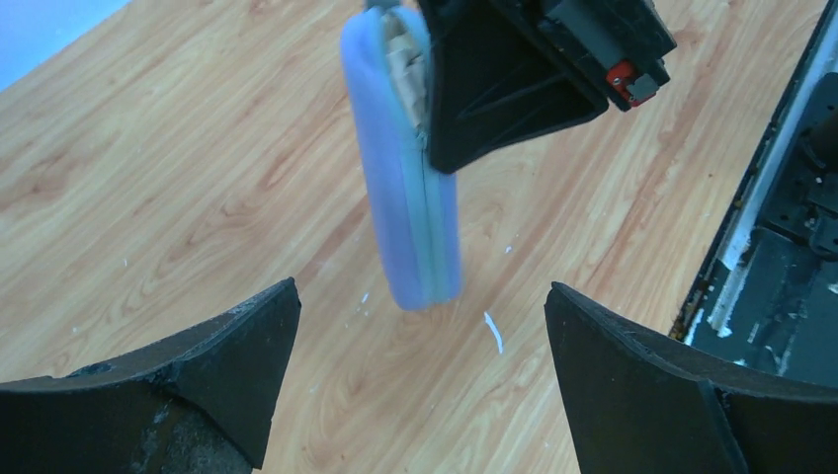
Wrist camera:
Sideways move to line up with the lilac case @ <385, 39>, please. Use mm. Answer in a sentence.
Measured sideways from the fingers, the position of the lilac case @ <385, 39> is 18 millimetres to the left.
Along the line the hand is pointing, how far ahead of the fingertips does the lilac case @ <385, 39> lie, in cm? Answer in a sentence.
The approach depth from the fingertips to the lilac case @ <385, 39> is about 11.5 centimetres.
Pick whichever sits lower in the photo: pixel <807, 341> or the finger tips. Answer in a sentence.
In the photo, pixel <807, 341> appears lower than the finger tips.
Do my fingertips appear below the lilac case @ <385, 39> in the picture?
Yes.
